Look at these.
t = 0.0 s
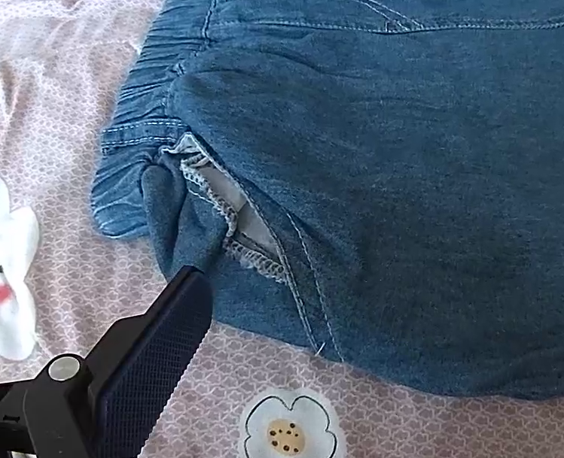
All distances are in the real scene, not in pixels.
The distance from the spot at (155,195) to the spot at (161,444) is 86 millimetres.
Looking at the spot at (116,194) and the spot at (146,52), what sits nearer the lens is the spot at (116,194).
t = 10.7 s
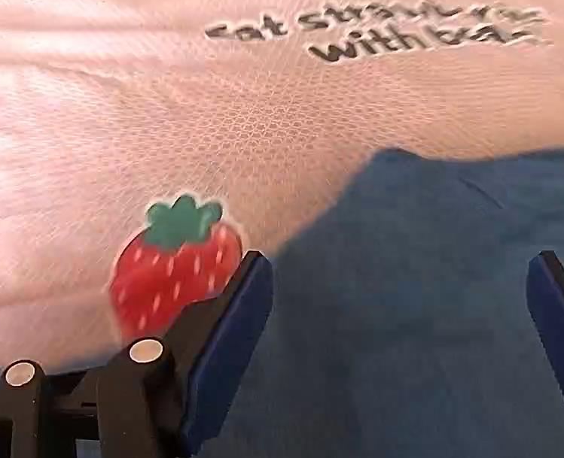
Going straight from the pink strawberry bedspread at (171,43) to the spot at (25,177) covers 112 millimetres.
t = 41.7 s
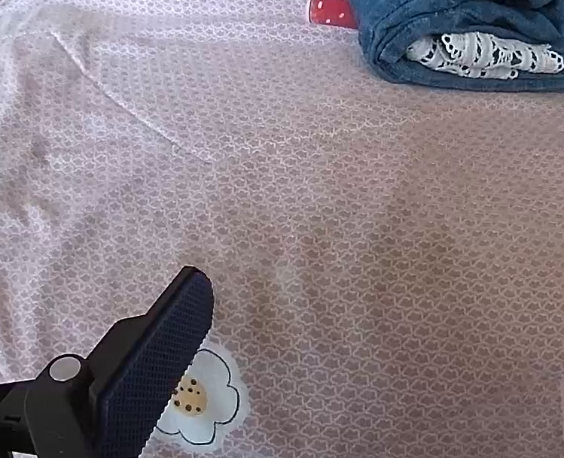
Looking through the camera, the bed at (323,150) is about 180 millimetres away.
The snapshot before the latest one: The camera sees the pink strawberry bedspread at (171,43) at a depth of 246 millimetres.
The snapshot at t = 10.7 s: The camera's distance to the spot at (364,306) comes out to 157 millimetres.
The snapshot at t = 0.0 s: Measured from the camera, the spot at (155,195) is 157 millimetres away.
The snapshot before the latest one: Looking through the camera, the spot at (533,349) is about 150 millimetres away.
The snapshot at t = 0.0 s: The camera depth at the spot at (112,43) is 230 millimetres.
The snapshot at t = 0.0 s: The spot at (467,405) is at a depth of 133 millimetres.
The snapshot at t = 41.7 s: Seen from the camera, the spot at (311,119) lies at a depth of 190 millimetres.
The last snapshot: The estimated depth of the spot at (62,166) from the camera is 177 millimetres.
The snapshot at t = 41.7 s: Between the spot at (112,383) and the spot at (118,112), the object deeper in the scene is the spot at (118,112).
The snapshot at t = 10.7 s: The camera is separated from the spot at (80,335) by 170 millimetres.
